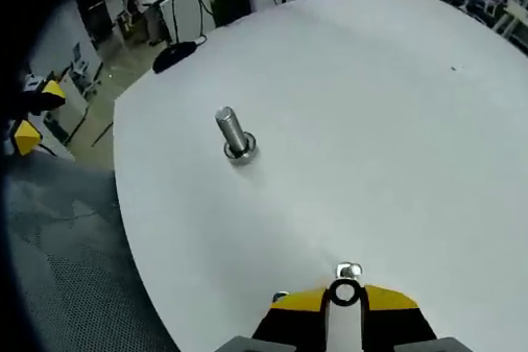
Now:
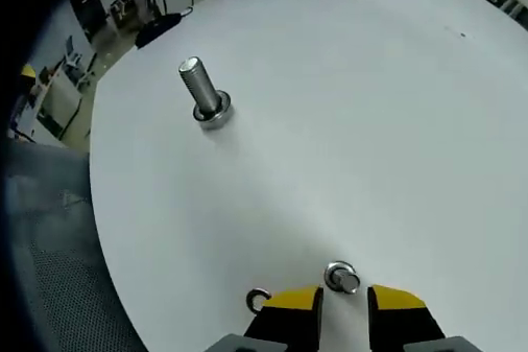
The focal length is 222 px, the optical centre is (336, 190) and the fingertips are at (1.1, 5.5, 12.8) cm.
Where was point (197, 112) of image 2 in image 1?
[227, 149]
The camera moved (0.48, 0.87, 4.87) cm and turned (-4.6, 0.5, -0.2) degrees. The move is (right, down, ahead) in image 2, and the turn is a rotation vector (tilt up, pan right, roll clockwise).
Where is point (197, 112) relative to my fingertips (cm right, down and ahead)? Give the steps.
Match in image 1: (227, 149)
Lens distortion: too large to triangulate
Depth by eye ≈ 15.9 cm
Right of the camera ≈ -12.2 cm
Down from the camera ≈ -6.9 cm
From the fingertips = (right, down, depth) - fingertips = (-12.2, -6.9, 15.9) - (1.1, 5.5, 12.8) = (-13.3, -12.4, 3.1) cm
Would closing now pinch that exact spot? no
